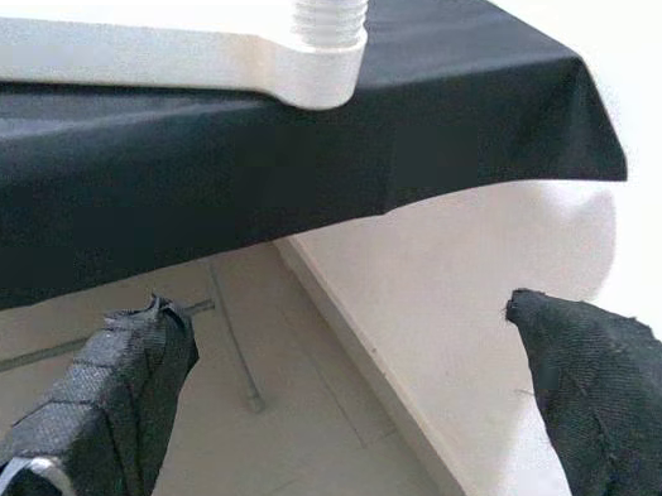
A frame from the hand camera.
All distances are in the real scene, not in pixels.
Q1. how far apart the spot at <12, 171> and the spot at <536, 388>
A1. about 304 mm

Q2. please estimate depth for the spot at <297, 465>
A2. about 821 mm

Q3. I'd like the distance from the camera to the spot at <115, 80>.
A3. about 310 mm

Q4. The spot at <176, 333> from the spot at <297, 465>, distance?
A4. about 804 mm

Q5. For this image, determine the depth of the spot at <536, 388>.
A5. about 94 mm

Q6. Tell me: the spot at <176, 333> or the spot at <385, 116>, which is nearer the camera?
A6. the spot at <176, 333>

